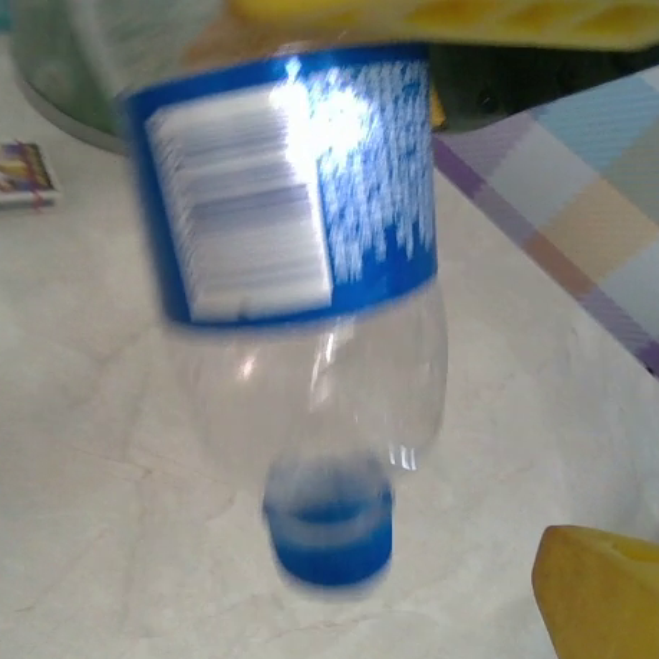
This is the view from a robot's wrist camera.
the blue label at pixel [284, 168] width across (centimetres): 5.0
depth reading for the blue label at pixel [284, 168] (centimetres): 8.5
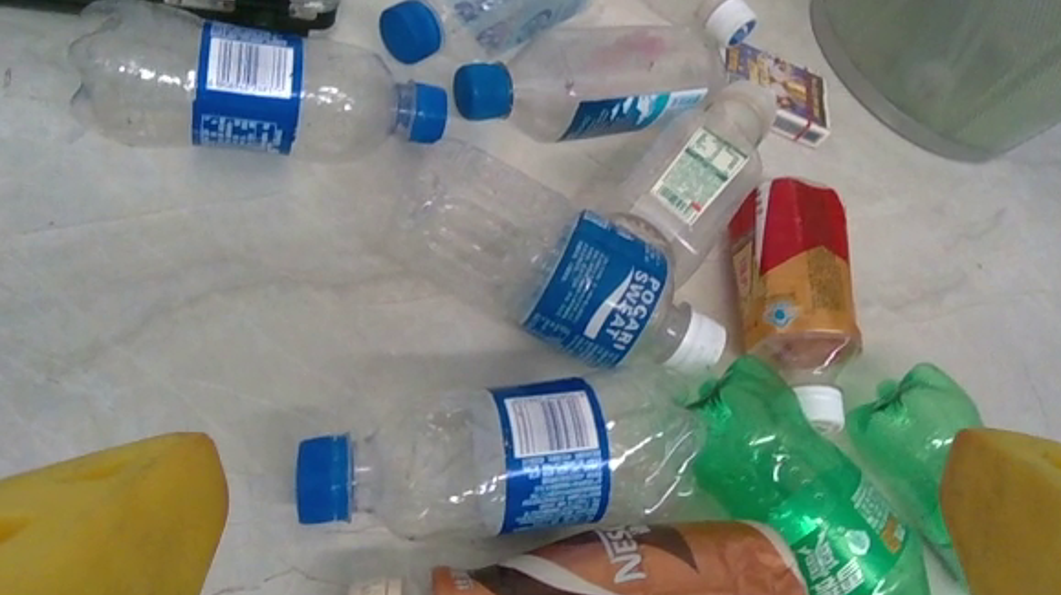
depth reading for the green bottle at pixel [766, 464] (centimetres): 30.6
